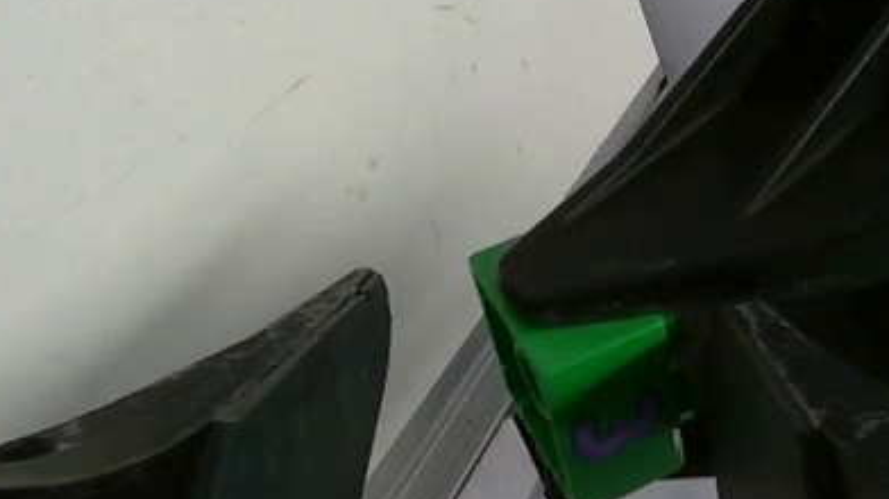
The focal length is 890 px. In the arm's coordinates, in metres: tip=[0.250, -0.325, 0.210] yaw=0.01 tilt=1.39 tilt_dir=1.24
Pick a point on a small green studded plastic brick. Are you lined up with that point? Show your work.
Small green studded plastic brick: at (597, 388)
Going straight down, the gripper lands at: (540, 292)
Gap right in the picture ≈ -0.011 m, after correcting for the viewing angle (in raw pixels, the point is right of the landing spot)
Gap up in the picture ≈ -0.018 m
Picture right, in the arm's axes = (cos(yaw), sin(yaw)) = (cos(0.01), sin(0.01)) = (1.000, 0.010)
Picture up, in the arm's axes = (-sin(yaw), cos(yaw)) = (-0.010, 1.000)
Move = gap right × picture right + gap up × picture up = -0.011 × (1.000, 0.010) + (-0.018) × (-0.010, 1.000) = (-0.011, -0.018) m
Target = tip + move = (0.250, -0.325) + (-0.011, -0.018) = (0.239, -0.343) m
Distance to move = √((-0.011)² + (-0.018)²) = 0.021 m
Lined up (within 0.02 m)? 0.021 ≥ 0.02, so no
